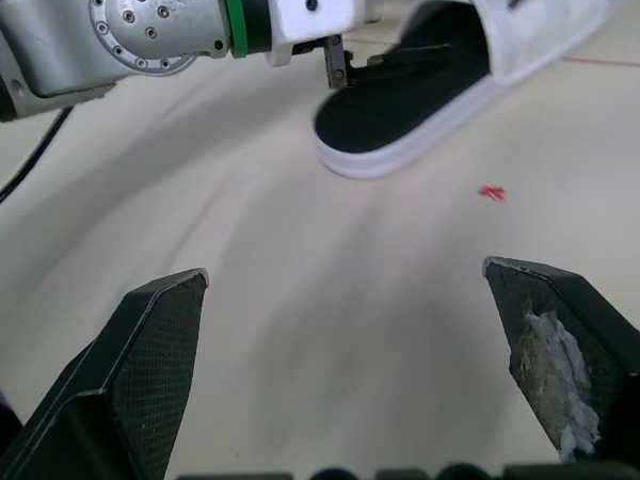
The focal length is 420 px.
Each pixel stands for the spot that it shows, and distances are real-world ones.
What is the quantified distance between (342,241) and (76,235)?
21.0 centimetres

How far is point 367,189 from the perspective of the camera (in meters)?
0.256

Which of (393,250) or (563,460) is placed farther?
(393,250)

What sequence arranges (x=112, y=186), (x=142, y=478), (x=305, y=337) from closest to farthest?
(x=142, y=478) < (x=305, y=337) < (x=112, y=186)

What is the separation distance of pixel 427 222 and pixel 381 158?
0.159 ft

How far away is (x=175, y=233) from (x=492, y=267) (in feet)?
0.749

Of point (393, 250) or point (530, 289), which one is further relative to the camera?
point (393, 250)

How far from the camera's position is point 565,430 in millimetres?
72

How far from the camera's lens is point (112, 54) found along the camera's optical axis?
8.10 inches

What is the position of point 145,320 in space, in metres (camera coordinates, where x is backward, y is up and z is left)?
(-0.072, -0.014, 0.030)

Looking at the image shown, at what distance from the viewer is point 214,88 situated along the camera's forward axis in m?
0.384

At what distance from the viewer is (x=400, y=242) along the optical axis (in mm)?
226

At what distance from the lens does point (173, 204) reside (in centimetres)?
30.0

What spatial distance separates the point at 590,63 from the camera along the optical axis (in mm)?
266

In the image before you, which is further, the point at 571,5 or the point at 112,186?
the point at 112,186

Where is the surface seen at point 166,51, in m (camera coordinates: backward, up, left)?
(-0.211, 0.095, 0.078)

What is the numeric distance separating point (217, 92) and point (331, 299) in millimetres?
251

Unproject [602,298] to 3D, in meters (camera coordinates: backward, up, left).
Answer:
(-0.071, -0.010, -0.048)

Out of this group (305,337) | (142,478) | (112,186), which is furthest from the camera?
(112,186)

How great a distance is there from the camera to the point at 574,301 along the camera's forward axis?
7.1cm

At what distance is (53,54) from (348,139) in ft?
0.519

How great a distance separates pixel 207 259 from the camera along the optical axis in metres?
0.260

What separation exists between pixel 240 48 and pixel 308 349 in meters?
0.158
